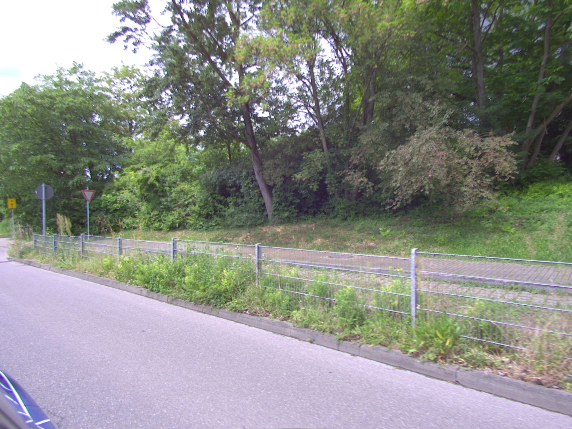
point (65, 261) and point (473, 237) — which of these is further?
point (65, 261)

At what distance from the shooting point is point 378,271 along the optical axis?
8.25 m

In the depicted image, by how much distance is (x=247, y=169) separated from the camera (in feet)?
58.6

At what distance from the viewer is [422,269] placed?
311 inches

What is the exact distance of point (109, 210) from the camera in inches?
993

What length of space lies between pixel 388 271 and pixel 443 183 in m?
2.92

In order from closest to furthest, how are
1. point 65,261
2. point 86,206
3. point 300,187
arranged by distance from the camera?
point 65,261 < point 300,187 < point 86,206

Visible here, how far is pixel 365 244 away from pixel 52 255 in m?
10.6

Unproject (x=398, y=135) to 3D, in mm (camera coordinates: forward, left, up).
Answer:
(12128, -3861, 2638)

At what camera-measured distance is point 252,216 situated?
56.1ft

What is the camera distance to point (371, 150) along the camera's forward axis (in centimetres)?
1198

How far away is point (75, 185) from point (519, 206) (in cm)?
2519

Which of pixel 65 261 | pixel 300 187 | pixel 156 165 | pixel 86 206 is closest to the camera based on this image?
pixel 65 261

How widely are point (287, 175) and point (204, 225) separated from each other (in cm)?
626

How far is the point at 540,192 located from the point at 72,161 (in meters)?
28.0

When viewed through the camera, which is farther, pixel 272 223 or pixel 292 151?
pixel 272 223

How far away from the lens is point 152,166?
73.8ft

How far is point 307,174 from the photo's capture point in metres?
14.1

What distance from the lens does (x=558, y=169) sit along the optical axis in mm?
14615

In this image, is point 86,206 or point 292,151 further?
point 86,206

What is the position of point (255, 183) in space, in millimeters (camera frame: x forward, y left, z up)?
(17434, 1496, 1459)

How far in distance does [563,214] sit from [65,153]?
3051 centimetres

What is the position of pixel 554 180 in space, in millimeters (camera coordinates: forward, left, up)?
(14490, -11166, 1395)
